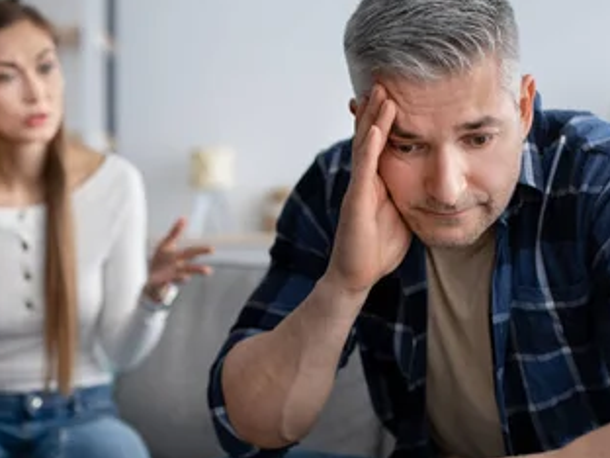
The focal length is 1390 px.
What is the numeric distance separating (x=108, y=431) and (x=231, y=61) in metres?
3.15

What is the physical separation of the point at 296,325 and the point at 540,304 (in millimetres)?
257

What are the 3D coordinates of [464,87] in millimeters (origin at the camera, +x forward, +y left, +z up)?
(1313, -150, 133)

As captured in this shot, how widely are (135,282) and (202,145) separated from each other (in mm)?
2843

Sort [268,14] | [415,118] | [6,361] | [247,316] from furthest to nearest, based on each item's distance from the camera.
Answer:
[268,14] → [6,361] → [247,316] → [415,118]

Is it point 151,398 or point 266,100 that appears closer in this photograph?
point 151,398

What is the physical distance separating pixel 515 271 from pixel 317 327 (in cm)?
22

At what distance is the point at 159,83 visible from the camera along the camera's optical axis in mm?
5161

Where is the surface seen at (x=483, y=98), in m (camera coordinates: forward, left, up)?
(1.32, -0.17, 0.12)

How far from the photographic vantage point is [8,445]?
216 centimetres

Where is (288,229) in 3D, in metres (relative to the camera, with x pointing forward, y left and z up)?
(1.63, 0.02, 0.00)

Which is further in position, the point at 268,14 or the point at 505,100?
the point at 268,14

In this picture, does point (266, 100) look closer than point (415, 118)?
No

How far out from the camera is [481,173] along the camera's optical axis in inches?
53.2

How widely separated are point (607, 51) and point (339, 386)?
3119 mm

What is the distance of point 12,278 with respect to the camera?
7.56 ft

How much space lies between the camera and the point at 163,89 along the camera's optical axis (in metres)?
5.16

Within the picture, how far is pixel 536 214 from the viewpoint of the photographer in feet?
4.84

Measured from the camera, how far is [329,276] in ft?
4.69

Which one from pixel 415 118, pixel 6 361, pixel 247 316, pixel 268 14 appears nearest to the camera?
pixel 415 118

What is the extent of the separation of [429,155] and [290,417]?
1.08 feet

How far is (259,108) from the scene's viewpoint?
5.15 metres

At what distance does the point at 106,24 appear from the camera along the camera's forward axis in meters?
5.15
